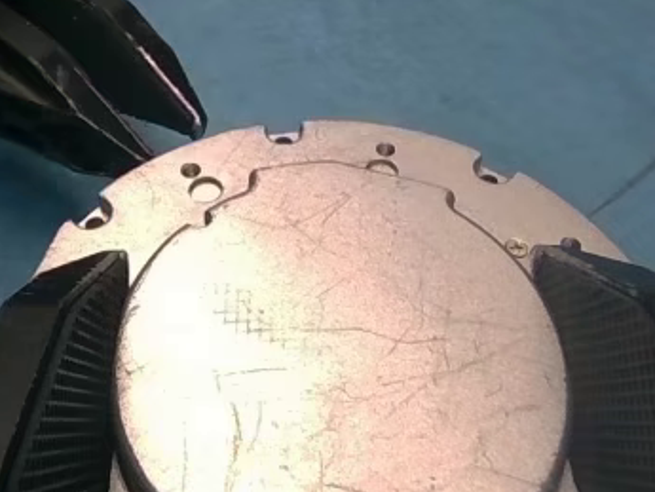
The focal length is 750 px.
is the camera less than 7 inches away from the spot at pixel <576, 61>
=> No
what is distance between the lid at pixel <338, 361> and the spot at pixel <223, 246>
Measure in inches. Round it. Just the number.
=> 1
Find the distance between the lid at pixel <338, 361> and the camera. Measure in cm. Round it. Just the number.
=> 9
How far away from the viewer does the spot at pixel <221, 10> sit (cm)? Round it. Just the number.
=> 23
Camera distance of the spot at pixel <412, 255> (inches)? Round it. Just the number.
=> 4
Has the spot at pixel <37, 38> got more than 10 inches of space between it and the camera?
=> No
